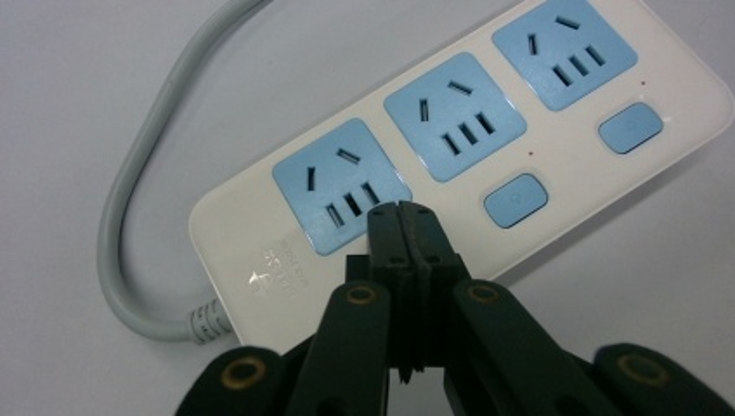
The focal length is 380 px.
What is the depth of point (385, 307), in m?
0.066
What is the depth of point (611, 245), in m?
0.135
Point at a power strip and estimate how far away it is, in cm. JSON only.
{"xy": [522, 129], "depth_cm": 11.6}
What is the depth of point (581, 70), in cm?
11.9
